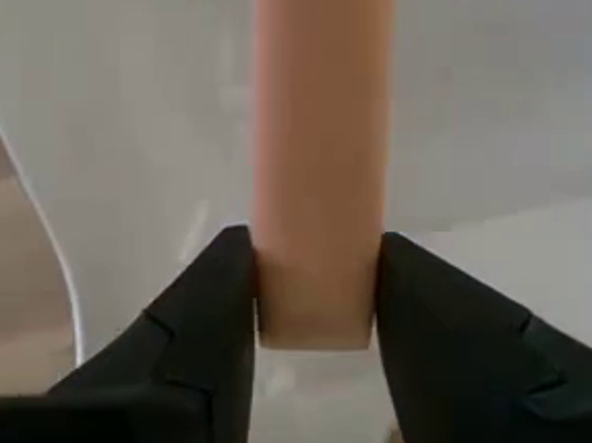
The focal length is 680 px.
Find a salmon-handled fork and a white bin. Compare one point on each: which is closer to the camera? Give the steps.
Salmon-handled fork: pixel (323, 38), depth: about 9.5 cm
White bin: pixel (584, 79), depth: about 13.9 cm
Comparison: 9.5 < 13.9
Closer: salmon-handled fork
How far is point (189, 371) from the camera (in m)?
0.062
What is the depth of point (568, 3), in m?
0.134
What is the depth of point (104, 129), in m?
0.157
